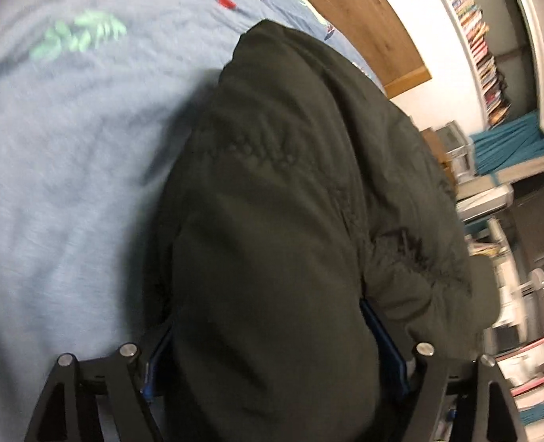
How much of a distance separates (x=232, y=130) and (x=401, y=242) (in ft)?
0.37

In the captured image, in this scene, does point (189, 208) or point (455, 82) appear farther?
point (455, 82)

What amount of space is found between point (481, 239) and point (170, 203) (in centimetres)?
253.6

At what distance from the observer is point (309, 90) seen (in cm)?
10.8

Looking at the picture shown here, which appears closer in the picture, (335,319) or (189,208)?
(335,319)

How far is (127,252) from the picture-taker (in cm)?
9.7

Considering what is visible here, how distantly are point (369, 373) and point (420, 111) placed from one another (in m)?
1.97

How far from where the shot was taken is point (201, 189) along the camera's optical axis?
88 millimetres

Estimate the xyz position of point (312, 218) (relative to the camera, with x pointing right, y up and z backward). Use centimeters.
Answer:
(1.4, 0.1, -8.1)

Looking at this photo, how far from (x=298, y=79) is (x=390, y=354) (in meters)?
0.13

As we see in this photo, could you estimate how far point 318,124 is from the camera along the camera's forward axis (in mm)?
102

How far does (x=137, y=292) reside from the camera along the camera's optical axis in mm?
95

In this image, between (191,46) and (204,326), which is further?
(191,46)

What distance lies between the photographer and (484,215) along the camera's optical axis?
5.384 ft

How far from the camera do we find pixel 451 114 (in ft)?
4.56

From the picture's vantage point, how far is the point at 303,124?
98 mm

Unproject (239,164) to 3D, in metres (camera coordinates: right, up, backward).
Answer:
(-0.012, 0.021, -0.088)
